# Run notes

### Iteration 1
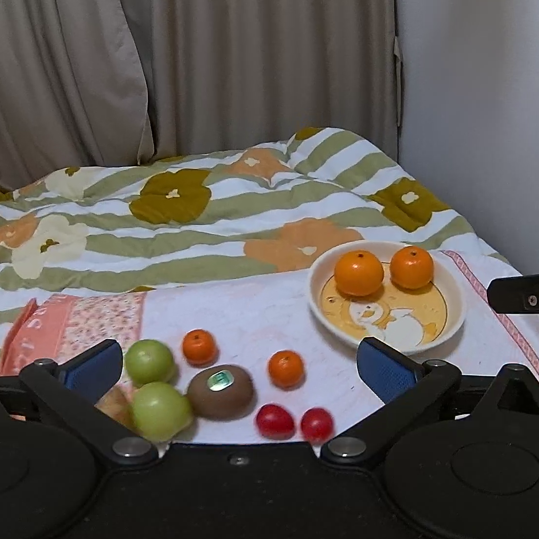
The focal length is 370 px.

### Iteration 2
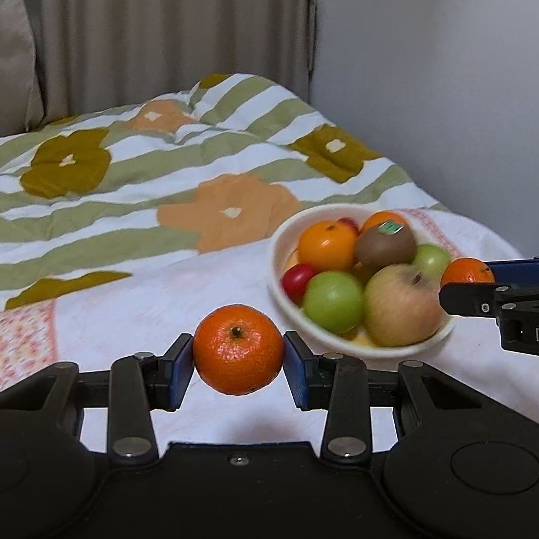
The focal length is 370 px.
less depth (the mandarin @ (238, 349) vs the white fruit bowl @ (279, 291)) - The mandarin.
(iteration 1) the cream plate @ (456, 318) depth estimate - 35.8 centimeters.
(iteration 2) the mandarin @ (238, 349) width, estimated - 3.6 centimeters.
